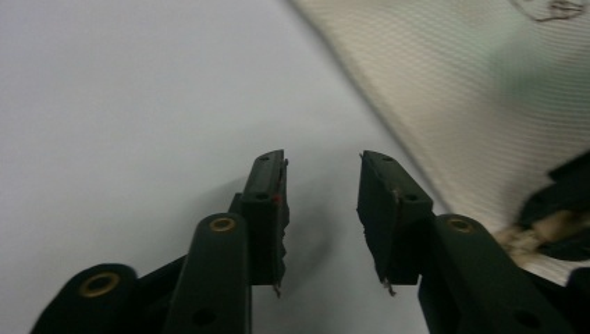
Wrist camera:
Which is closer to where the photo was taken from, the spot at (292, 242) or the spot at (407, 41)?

The spot at (292, 242)

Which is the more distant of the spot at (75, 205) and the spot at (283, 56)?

The spot at (283, 56)

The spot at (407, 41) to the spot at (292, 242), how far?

Approx. 13 cm

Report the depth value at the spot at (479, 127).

Approx. 15 cm

